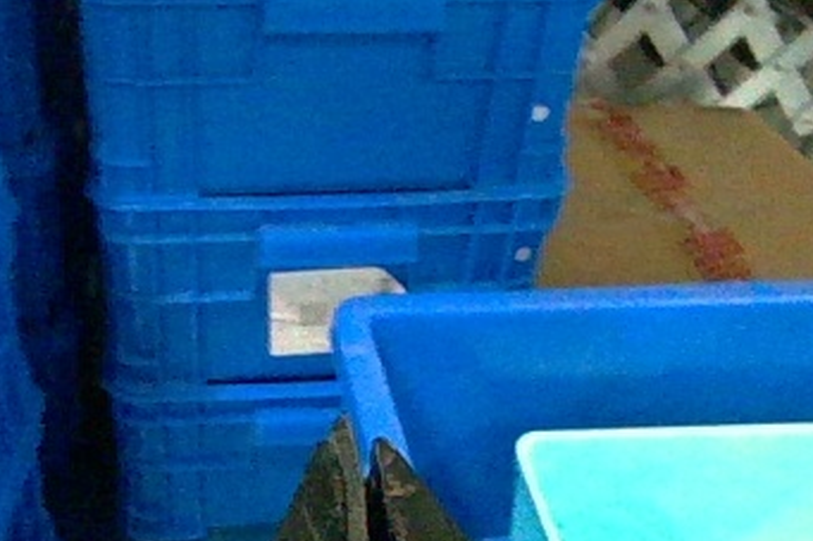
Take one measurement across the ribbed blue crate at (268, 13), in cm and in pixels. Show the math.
Real span ≈ 29.9 cm
Opposite edges: (82, 13), (590, 13)
Apparent span = 590 − 82 = 508 px
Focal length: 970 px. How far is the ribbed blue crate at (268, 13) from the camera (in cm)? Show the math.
Depth = focal length × real span / apparent span = 970 × 29.9 / 508 = 57.1 cm
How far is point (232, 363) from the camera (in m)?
0.68
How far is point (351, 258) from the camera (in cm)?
62.7
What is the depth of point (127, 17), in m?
0.54
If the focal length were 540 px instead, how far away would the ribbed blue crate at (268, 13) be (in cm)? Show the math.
Depth = focal length × real span / apparent span = 540 × 29.9 / 508 = 31.8 cm
